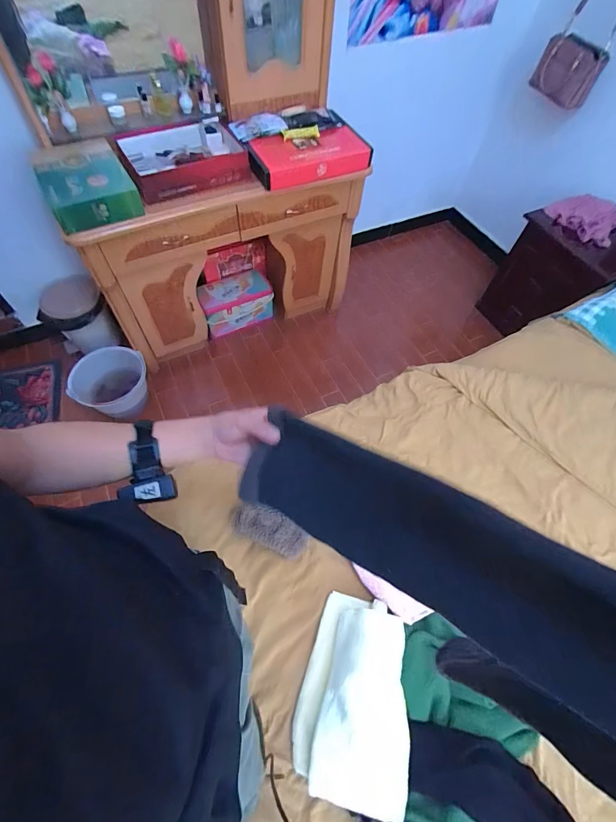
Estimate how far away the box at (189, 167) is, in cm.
125.5
